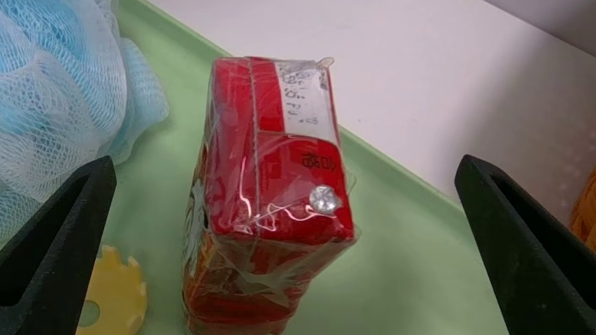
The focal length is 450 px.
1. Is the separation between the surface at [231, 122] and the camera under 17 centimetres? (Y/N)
Y
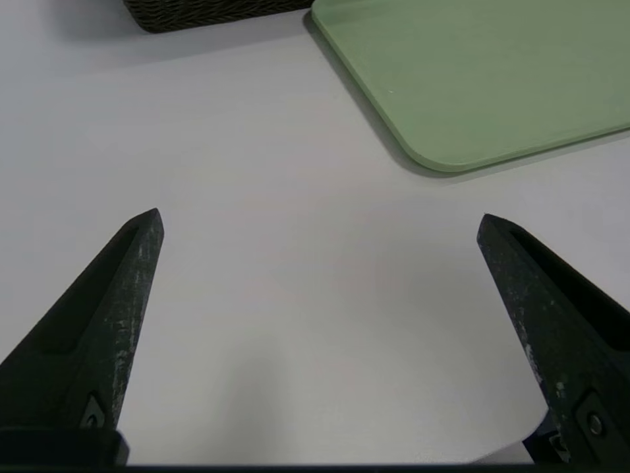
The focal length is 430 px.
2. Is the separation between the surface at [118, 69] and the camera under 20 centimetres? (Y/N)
N
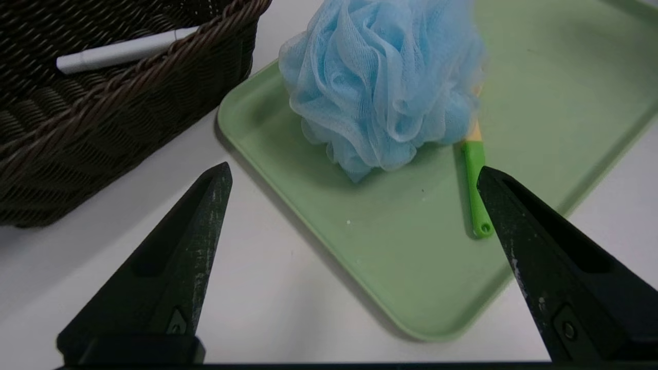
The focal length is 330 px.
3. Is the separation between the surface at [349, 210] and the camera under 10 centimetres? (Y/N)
N
